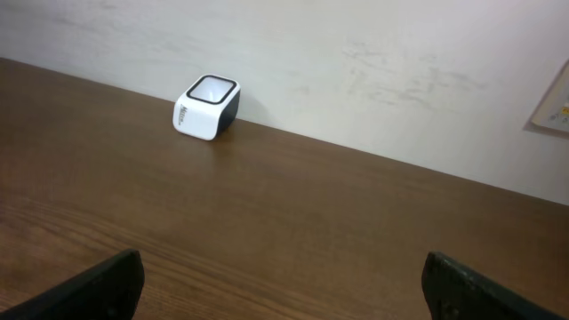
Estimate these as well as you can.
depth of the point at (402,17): 19.8 inches
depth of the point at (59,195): 13.6 inches
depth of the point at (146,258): 11.5 inches
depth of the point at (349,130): 24.2 inches
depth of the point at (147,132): 20.5 inches
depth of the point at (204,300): 10.5 inches
